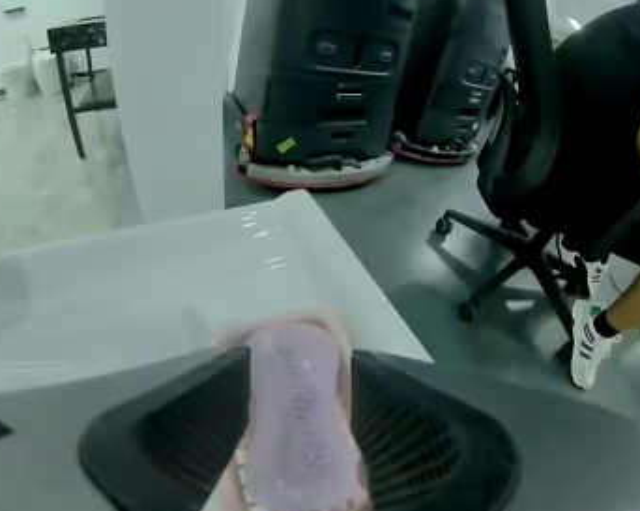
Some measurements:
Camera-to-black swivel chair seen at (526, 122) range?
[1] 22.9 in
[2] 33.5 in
[1]
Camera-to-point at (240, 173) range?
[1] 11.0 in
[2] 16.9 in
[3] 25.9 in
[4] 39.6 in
[4]
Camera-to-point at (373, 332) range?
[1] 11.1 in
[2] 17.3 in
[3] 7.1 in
[3]
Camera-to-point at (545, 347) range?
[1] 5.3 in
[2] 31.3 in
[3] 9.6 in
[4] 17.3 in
[2]
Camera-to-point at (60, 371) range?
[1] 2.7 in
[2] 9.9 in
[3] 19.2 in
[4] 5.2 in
[4]
